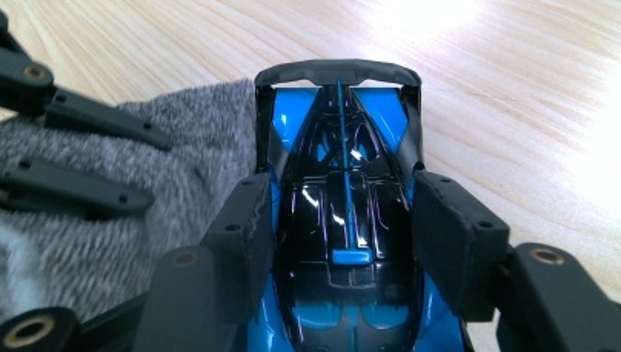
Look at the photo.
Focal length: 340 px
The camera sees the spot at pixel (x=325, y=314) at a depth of 8 centimeters.
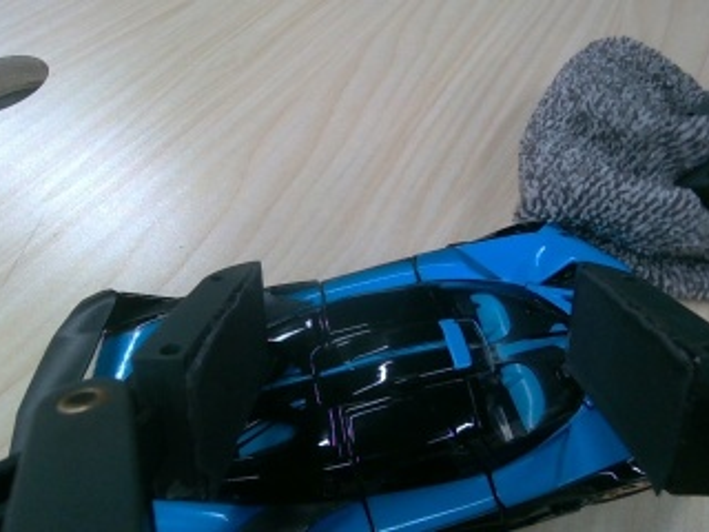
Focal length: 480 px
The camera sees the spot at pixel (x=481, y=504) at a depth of 8 centimeters.
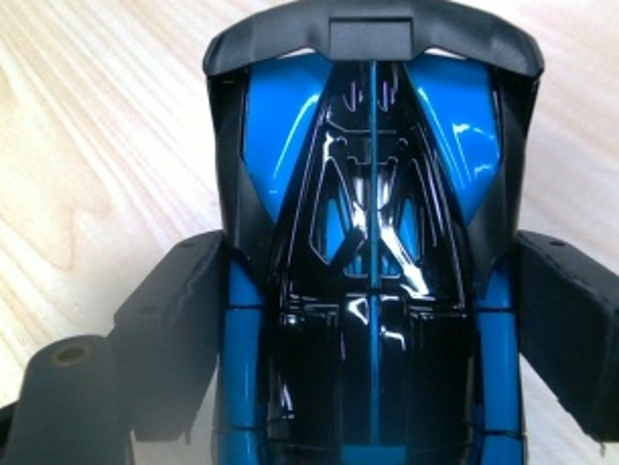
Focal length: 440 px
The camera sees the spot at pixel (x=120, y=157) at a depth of 17 centimeters.
